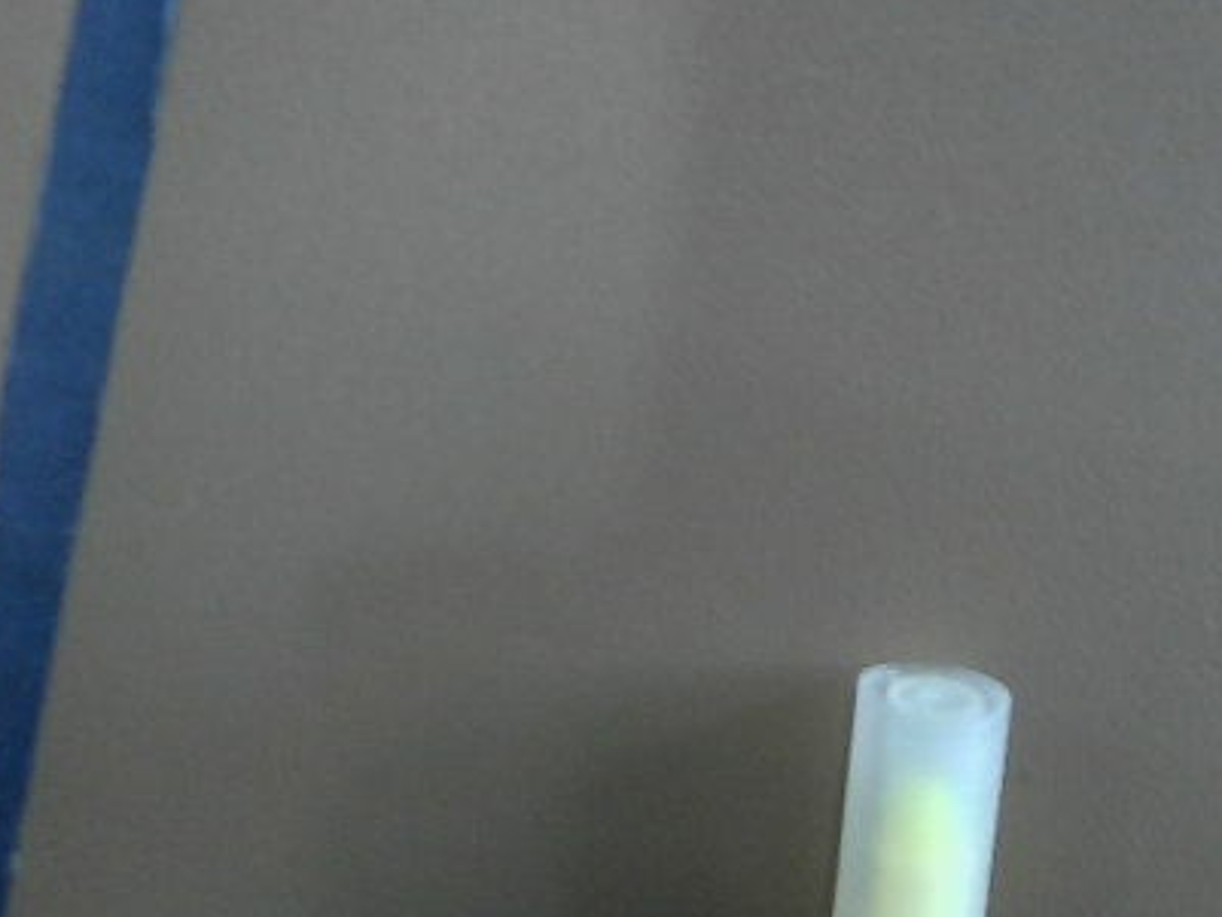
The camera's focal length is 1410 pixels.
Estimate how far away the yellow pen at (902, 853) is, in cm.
14.7
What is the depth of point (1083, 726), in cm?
15.2
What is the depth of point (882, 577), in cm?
15.0
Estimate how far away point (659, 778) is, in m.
0.150
